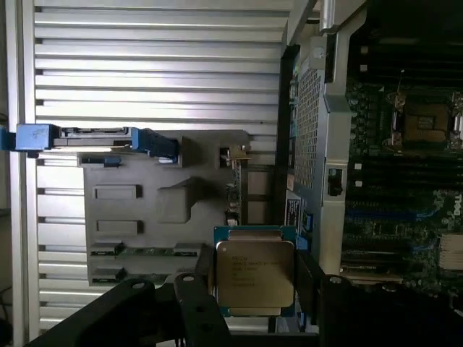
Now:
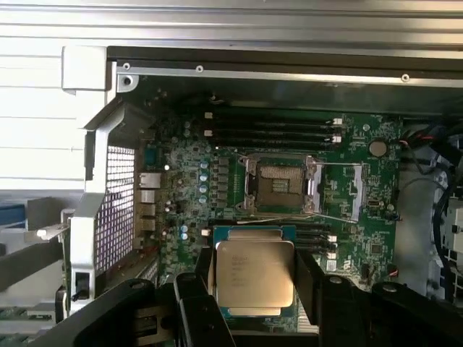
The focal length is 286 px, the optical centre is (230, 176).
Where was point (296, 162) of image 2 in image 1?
[443, 99]
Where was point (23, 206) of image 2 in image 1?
[176, 141]
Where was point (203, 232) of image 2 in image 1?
[357, 166]
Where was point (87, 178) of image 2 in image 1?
[326, 81]
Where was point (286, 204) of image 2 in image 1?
[431, 141]
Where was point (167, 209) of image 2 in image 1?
hidden
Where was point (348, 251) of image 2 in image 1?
out of view
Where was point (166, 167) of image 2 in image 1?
hidden
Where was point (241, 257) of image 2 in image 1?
moved
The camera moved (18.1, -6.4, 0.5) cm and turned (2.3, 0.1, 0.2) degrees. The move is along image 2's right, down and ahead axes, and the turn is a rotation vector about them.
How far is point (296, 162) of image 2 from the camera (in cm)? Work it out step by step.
In image 1: (443, 99)
Lens distortion: small
With the camera's turn undone = (443, 99) rotated by (-2.3, -0.1, -0.2) degrees = (440, 111)
Shift in x = 440 - 296 = 144 px
Pixels from centre = 440 - 230 = 210 px
Depth = (focal length * move right - pixels from centre * move ahead) / shift = (286 * 18.1 - 210 * 0.5) / 144 = (5176.6 - 105) / 144 = 5071.6 / 144 = 35.2 cm
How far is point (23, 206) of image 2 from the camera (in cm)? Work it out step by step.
In image 1: (176, 141)
Lens distortion: small
With the camera's turn undone = (176, 141) rotated by (-2.3, -0.1, -0.2) degrees = (176, 153)
Shift in x = 176 - 23 = 153 px
Pixels from centre = 176 - 230 = -54 px
Depth = (focal length * move right - pixels from centre * move ahead) / shift = (286 * 18.1 - (-54) * 0.5) / 153 = (5176.6 - (-27)) / 153 = 5203.6 / 153 = 34.0 cm
